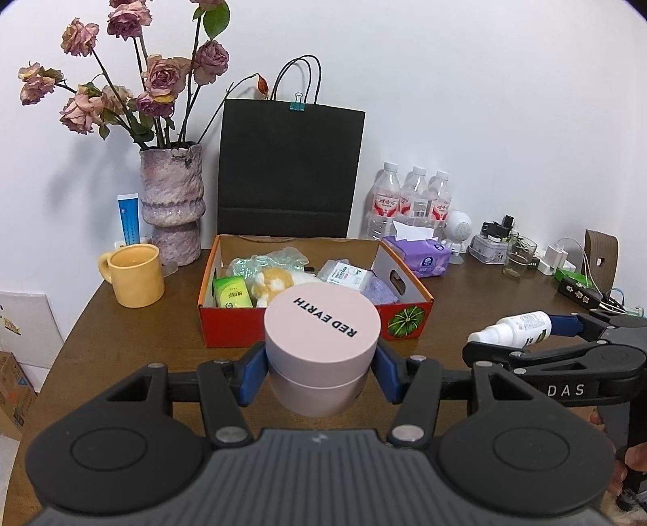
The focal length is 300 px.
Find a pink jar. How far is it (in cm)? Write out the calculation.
Location: (322, 344)
Edges: (266, 352), (376, 347)
Size in pixels = √((376 - 266)² + (352 - 347)²) = 110 px
Real size ≈ 4.8 cm
Distance from the camera = focal length × real size / size in pixels = 300 × 4.8 / 110 = 13.1 cm
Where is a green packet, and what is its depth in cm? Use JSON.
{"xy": [231, 293], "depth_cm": 45.1}
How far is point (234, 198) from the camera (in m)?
0.524
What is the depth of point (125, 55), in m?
0.417
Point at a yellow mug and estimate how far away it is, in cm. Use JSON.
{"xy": [136, 275], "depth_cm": 41.3}
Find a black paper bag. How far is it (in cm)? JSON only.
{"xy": [289, 170], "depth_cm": 52.2}
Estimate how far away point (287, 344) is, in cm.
12.1
